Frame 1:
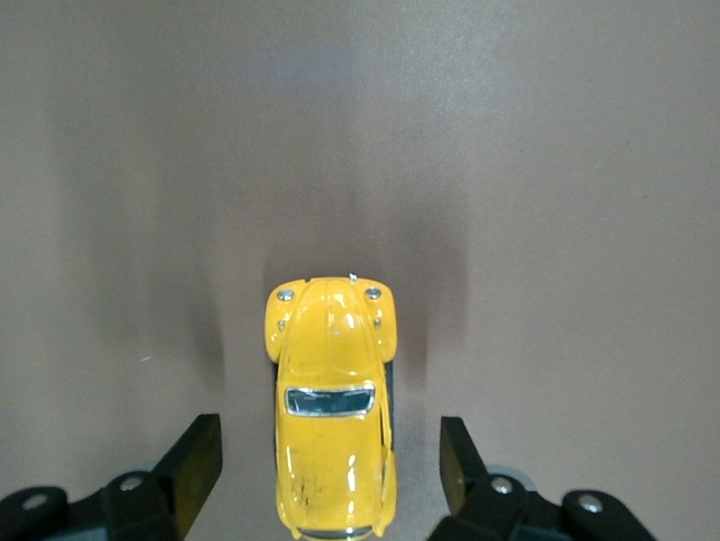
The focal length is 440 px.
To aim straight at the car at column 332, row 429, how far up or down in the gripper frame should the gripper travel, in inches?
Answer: Up 0.4 inches.
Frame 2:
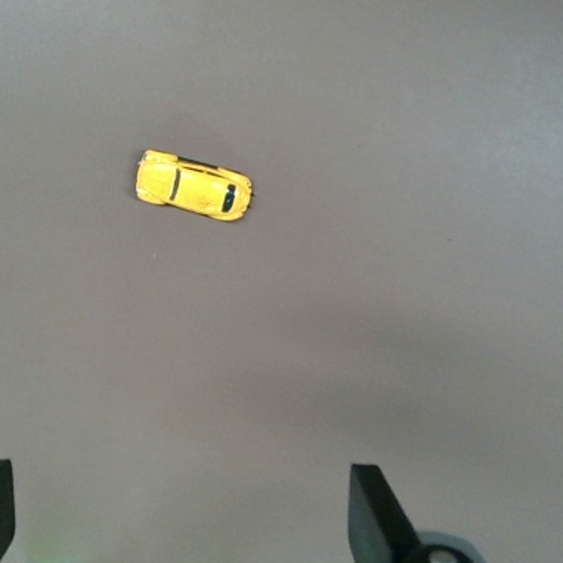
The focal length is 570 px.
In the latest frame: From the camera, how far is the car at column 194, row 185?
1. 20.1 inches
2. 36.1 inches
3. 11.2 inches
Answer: 1
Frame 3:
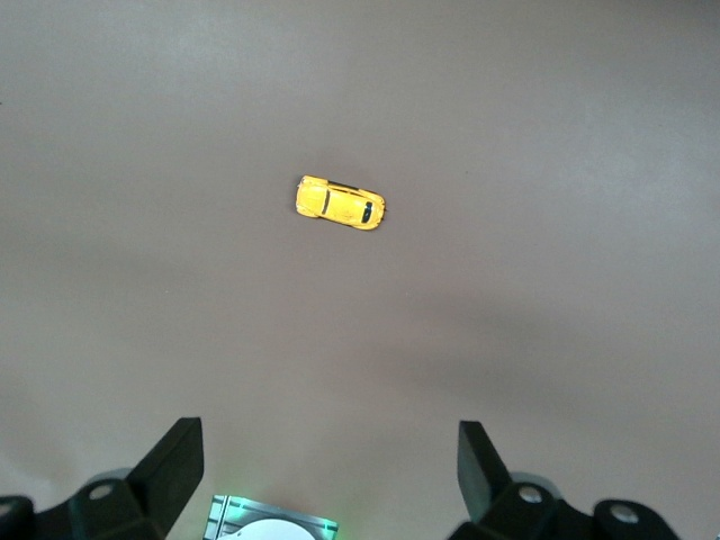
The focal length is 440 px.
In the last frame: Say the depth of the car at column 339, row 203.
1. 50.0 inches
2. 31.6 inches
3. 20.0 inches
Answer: 3
